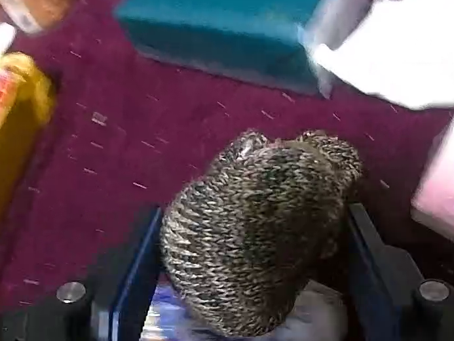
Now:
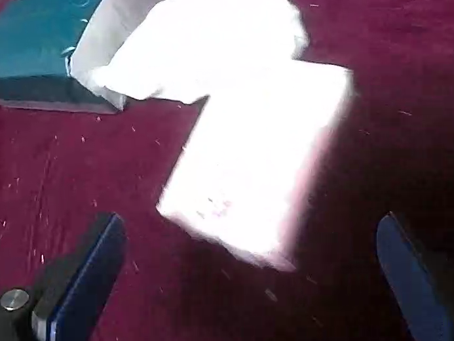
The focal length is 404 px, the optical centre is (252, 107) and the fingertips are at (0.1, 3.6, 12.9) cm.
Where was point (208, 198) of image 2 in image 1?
out of view
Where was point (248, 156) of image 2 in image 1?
out of view
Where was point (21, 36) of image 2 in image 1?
out of view
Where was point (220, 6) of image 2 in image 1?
[448, 23]
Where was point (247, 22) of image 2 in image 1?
out of view
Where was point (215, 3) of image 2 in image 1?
[444, 19]
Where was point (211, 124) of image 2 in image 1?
out of view
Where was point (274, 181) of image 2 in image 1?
out of view
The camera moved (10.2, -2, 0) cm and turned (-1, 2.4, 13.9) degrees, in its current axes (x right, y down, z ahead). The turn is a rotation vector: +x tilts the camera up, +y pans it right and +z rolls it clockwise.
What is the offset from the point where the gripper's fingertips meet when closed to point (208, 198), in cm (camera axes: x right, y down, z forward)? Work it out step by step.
In image 1: out of view, so can't triangulate
Estimated depth ≈ 14.3 cm
Right of the camera = (x − centre x) × depth ÷ focal length = (208 − 252) × 14.3 ÷ 404 = -1.6 cm
Down from the camera = (y − centre y) × depth ÷ focal length = (198 − 107) × 14.3 ÷ 404 = 3.2 cm
From the fingertips = (right, down, depth) − fingertips = (-1.6, 3.2, 14.3) − (0.1, 3.6, 12.9) = (-1.7, -0.4, 1.4) cm
Is that point where the fingertips would close? maybe
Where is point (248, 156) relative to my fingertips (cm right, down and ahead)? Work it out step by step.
In image 1: out of view, so can't triangulate
Estimated depth ≈ 14.5 cm
Right of the camera = (x − centre x) × depth ÷ focal length = (248 − 252) × 14.5 ÷ 404 = -0.1 cm
Down from the camera = (y − centre y) × depth ÷ focal length = (156 − 107) × 14.5 ÷ 404 = 1.8 cm
From the fingertips = (right, down, depth) − fingertips = (-0.1, 1.8, 14.5) − (0.1, 3.6, 12.9) = (-0.2, -1.8, 1.6) cm
Is that point where the fingertips would close? no
